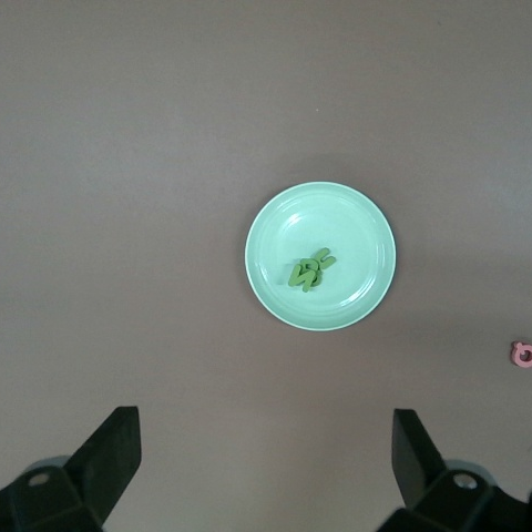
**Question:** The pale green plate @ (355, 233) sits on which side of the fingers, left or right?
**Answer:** right

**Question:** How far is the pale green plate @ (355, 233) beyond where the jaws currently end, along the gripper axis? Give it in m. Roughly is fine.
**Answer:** 0.43 m

